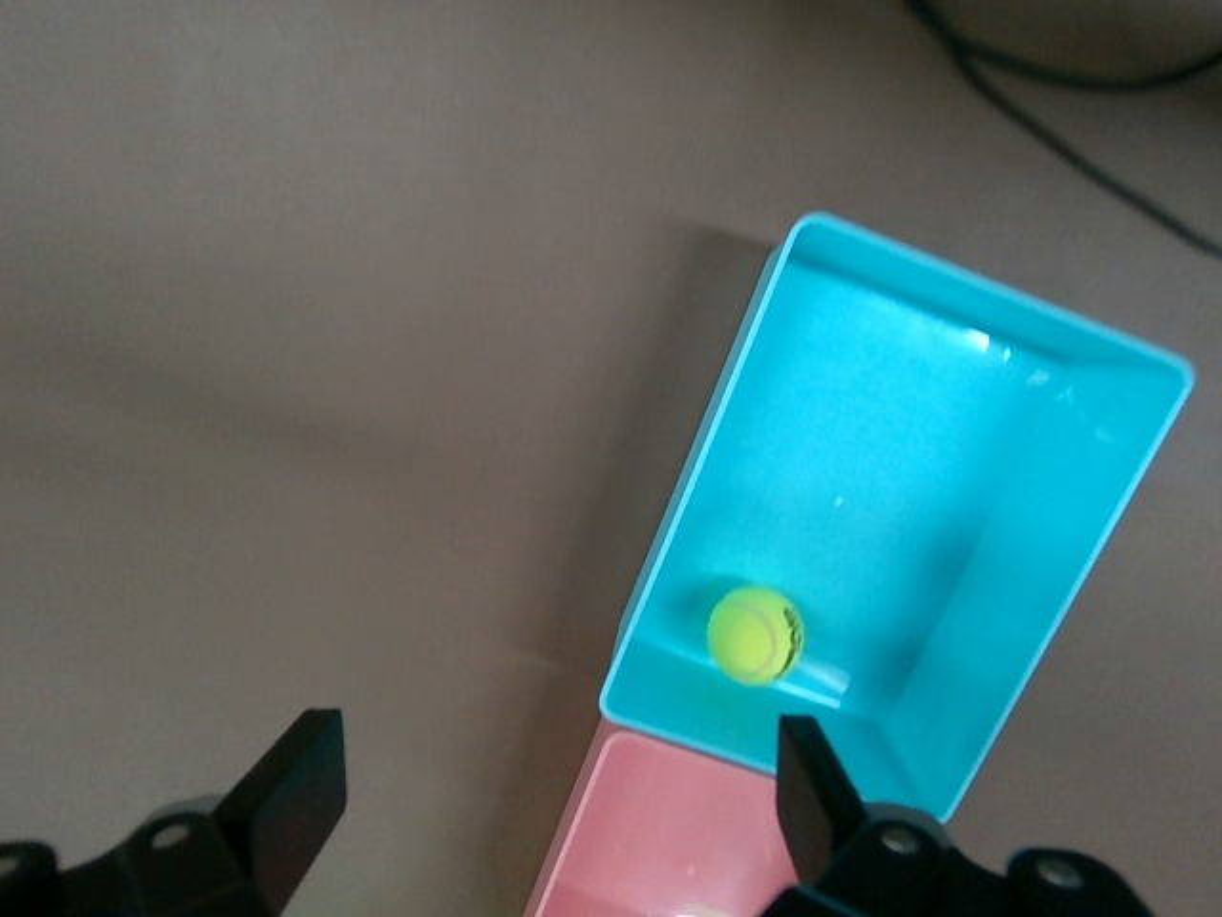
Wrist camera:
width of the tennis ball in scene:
6 cm
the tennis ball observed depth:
49 cm
